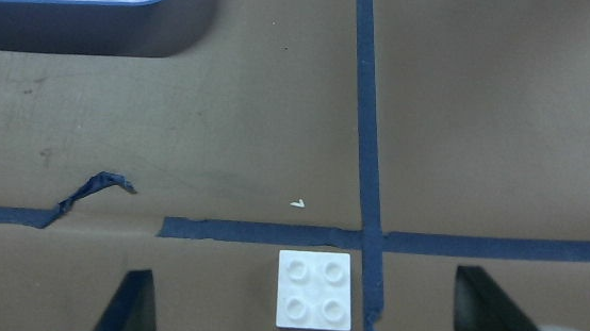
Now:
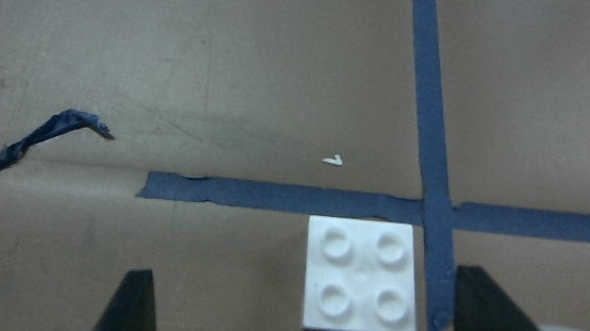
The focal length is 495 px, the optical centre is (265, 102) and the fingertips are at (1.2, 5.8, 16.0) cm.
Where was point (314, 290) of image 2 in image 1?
[283, 302]
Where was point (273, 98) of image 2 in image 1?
[253, 157]
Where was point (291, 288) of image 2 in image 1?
[268, 299]
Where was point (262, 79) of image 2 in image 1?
[245, 142]
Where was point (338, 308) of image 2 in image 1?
[299, 313]
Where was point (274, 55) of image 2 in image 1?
[253, 122]
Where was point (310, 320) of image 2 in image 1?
[280, 322]
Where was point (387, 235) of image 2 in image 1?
[332, 263]
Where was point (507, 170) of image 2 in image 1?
[423, 206]
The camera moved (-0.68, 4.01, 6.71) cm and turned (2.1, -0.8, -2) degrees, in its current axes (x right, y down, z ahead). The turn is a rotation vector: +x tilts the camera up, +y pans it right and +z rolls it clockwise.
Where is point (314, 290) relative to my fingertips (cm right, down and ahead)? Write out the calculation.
In image 1: (283, 302)
Lens distortion: small
Without the rotation = (283, 302) rotated by (-2.1, 0.8, 2) degrees = (283, 324)
Parallax in y = 324 − 290 = 34 px
Pixels from centre = 324 − 102 = 222 px
Depth = (focal length × move down − pixels from centre × move ahead) ÷ parallax = (495 × 4.01 − 222 × 6.71) ÷ 34 = (1984.95 − 1489.62) ÷ 34 = 495.33 ÷ 34 = 14.6 cm
Right of the camera = (x − centre x) × depth ÷ focal length = (314 − 265) × 14.6 ÷ 495 = 1.4 cm
Down from the camera = (y − centre y) × depth ÷ focal length = (290 − 102) × 14.6 ÷ 495 = 5.5 cm
Offset = (right, down, depth) − fingertips = (1.4, 5.5, 14.6) − (1.2, 5.8, 16.0) = (0.2, -0.3, -1.4) cm
Between the fingers? yes
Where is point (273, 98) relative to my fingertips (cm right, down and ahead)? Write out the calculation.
In image 1: (253, 157)
Lens distortion: small
Without the rotation = (253, 157) rotated by (-2.1, 0.8, 2) degrees = (258, 175)
Parallax in y = 175 − 98 = 77 px
Pixels from centre = 175 − 102 = 73 px
Depth = (focal length × move down − pixels from centre × move ahead) ÷ parallax = (495 × 4.01 − 73 × 6.71) ÷ 77 = (1984.95 − 489.83) ÷ 77 = 1495.12 ÷ 77 = 19.4 cm
Right of the camera = (x − centre x) × depth ÷ focal length = (273 − 265) × 19.4 ÷ 495 = 0.3 cm
Down from the camera = (y − centre y) × depth ÷ focal length = (98 − 102) × 19.4 ÷ 495 = -0.2 cm
Offset = (right, down, depth) − fingertips = (0.3, -0.2, 19.4) − (1.2, 5.8, 16.0) = (-0.9, -6.0, 3.4) cm
Between the fingers? no
